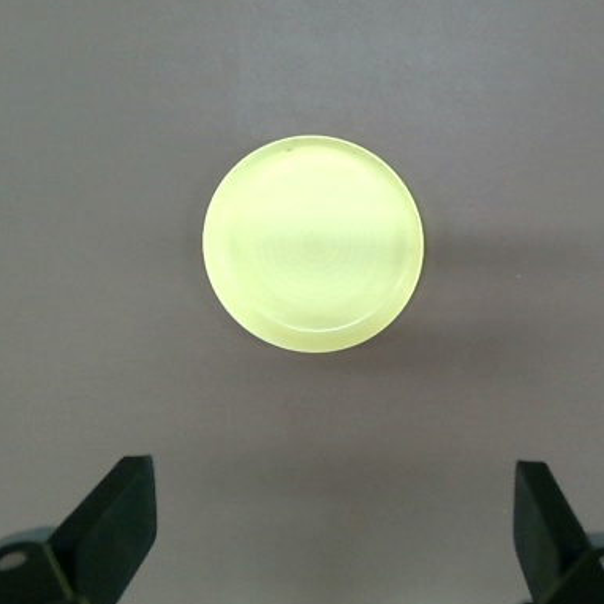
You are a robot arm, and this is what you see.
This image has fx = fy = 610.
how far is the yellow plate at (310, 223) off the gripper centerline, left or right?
Left by 1.8 in.
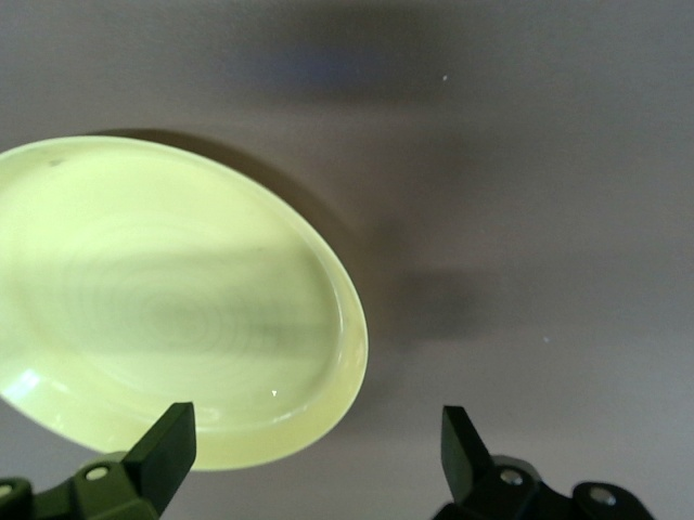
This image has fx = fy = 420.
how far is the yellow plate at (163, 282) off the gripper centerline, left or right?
Left by 2.8 in.
